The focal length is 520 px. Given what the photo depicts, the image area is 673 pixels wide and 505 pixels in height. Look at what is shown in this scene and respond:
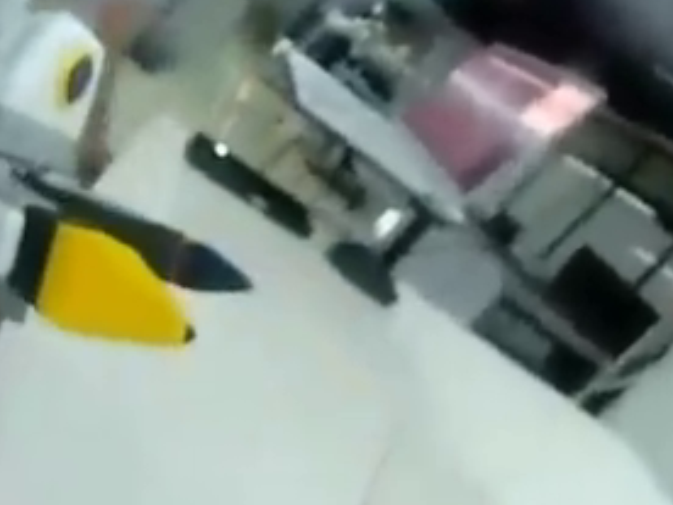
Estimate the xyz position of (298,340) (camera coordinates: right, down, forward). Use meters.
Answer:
(-0.031, 0.068, 0.403)

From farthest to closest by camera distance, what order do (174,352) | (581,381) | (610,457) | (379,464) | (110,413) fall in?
(581,381)
(610,457)
(379,464)
(174,352)
(110,413)

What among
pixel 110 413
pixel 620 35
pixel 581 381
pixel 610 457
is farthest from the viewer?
pixel 581 381

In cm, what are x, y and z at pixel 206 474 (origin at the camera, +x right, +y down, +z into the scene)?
(-6.9, 10.4, 23.2)

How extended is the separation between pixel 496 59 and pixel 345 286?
0.498 m

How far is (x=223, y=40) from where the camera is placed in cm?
395.0

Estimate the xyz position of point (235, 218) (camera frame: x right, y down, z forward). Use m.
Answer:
(-0.100, -0.034, 0.499)

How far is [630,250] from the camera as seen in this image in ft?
11.570

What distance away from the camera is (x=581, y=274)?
3.148 meters

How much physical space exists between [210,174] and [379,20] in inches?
164.83

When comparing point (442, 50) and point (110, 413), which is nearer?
point (110, 413)

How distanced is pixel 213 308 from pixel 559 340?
258.5cm

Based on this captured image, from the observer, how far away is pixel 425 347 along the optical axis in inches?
23.27

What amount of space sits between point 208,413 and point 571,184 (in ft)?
14.853

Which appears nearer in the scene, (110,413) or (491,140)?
(110,413)

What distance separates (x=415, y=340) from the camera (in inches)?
23.40

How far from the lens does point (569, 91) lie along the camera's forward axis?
620 millimetres

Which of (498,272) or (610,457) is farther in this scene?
(498,272)

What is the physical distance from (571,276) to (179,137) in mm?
3182

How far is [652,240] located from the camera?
341.6 cm

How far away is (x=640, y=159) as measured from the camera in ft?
12.382

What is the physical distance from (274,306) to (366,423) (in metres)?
0.120

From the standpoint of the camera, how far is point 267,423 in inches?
11.66
